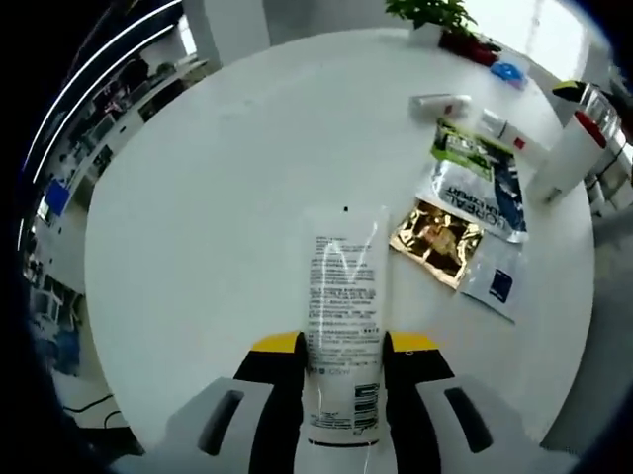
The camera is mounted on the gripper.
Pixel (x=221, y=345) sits 12.8 centimeters from the camera.
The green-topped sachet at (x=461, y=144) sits 19.5 centimeters from the camera.
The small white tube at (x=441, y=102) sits 20.3 centimeters from the camera.
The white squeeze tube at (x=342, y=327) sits 10.4 centimeters from the camera.
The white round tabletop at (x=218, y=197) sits 18.7 centimeters from the camera.
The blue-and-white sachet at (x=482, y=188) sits 16.5 centimeters from the camera.
